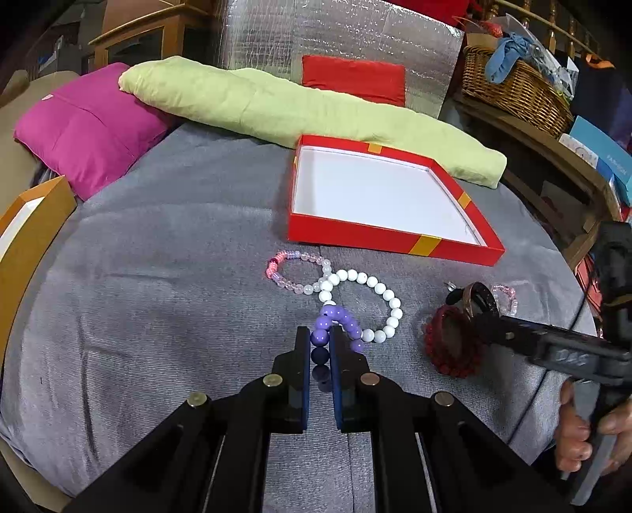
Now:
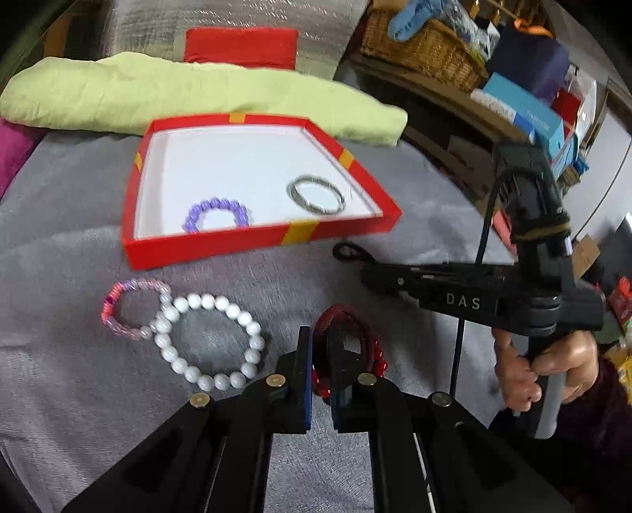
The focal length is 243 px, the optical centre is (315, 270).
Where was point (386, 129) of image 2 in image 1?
[489, 171]
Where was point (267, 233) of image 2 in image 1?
[404, 238]
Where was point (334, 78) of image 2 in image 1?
[439, 116]
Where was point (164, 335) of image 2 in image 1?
[327, 292]
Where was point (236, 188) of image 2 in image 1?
[374, 204]
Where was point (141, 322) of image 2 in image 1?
[302, 282]
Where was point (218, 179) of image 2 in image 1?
[361, 194]
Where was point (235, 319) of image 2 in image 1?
[381, 294]
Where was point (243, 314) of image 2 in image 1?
[388, 291]
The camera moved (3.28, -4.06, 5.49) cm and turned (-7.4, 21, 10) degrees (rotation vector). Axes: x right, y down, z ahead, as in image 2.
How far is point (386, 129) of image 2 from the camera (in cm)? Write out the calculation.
Same point in image 1: (489, 171)
Lens distortion: too large to triangulate
Depth by eye ≈ 46.2 cm
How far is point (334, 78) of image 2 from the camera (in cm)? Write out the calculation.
Same point in image 1: (439, 116)
Lens distortion: too large to triangulate
Depth by eye ≈ 82.2 cm
